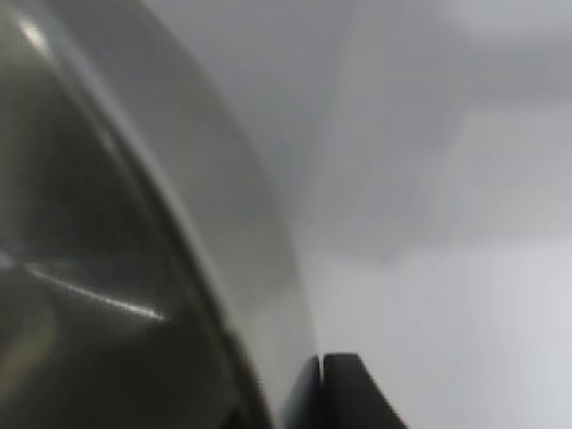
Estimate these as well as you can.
* **point (336, 384) depth estimate:** 4.1 inches
* **point (271, 59) z-depth:** 4.8 inches
* **point (332, 43) depth:** 4.6 inches
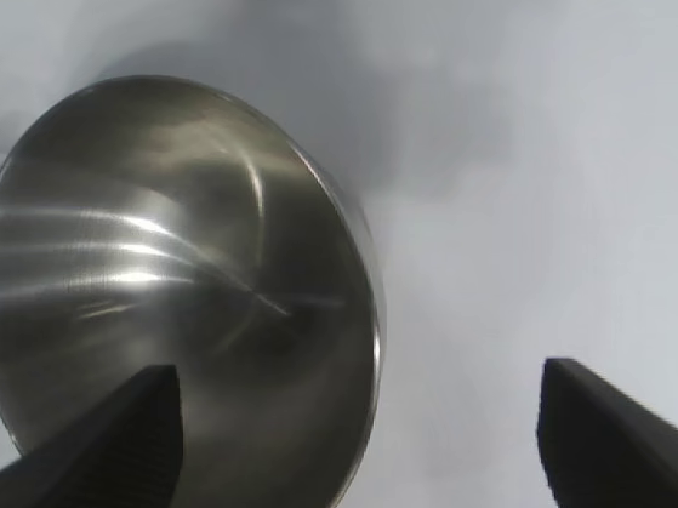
* **point (573, 234) depth estimate:** 8.9 inches
* **point (326, 297) z-depth:** 9.9 inches
* **point (44, 155) depth:** 8.2 inches
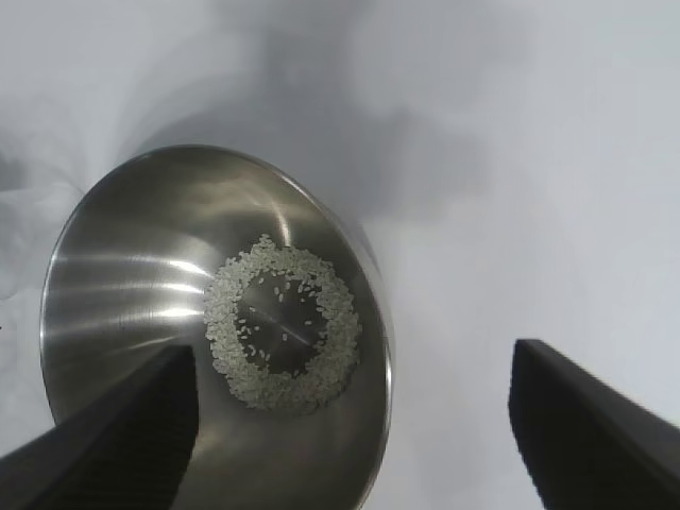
* **point (205, 75) depth estimate:** 11.2 inches
* **point (170, 397) z-depth:** 4.1 inches
* **point (164, 129) depth:** 11.5 inches
